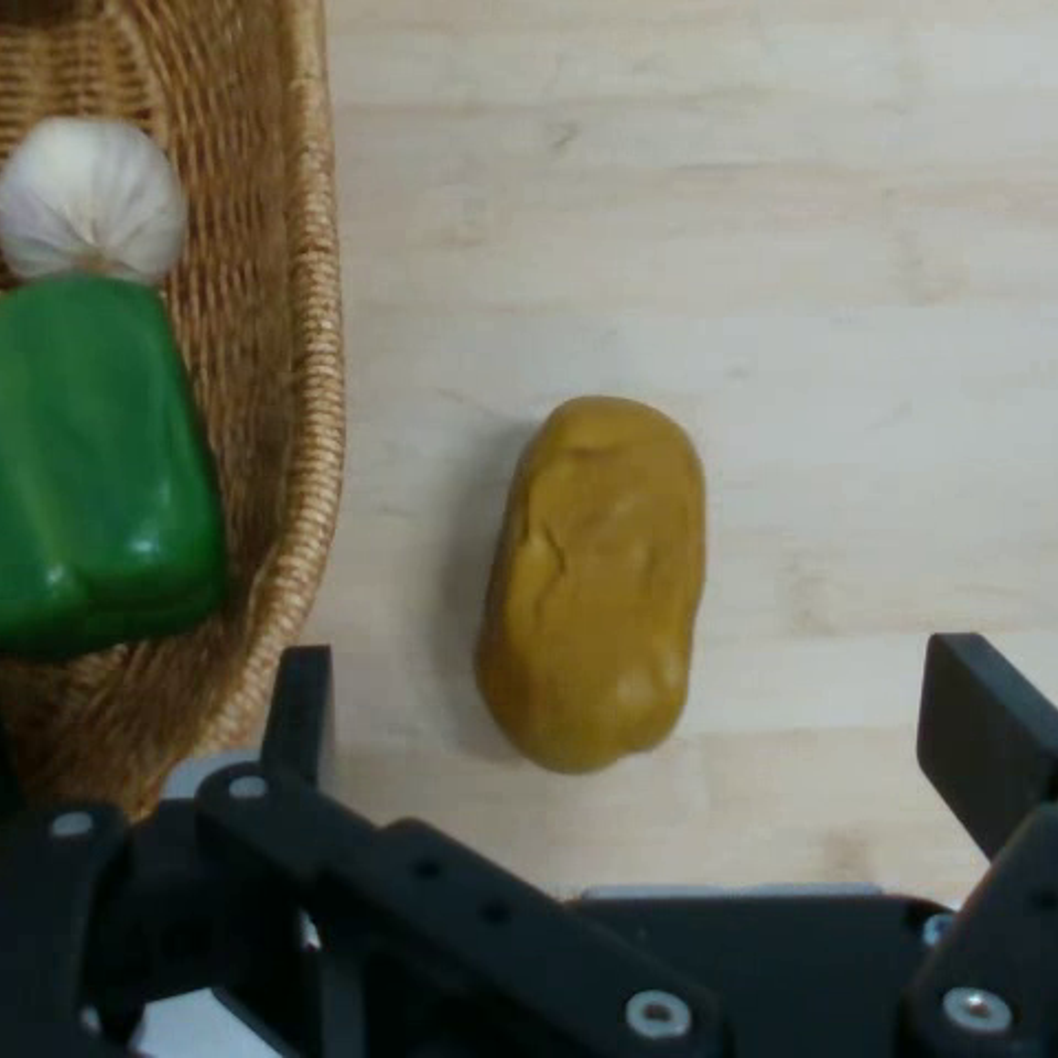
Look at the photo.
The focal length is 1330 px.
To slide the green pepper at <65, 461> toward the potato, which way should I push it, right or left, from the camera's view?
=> Right.
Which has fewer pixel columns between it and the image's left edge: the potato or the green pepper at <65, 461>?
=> The green pepper.
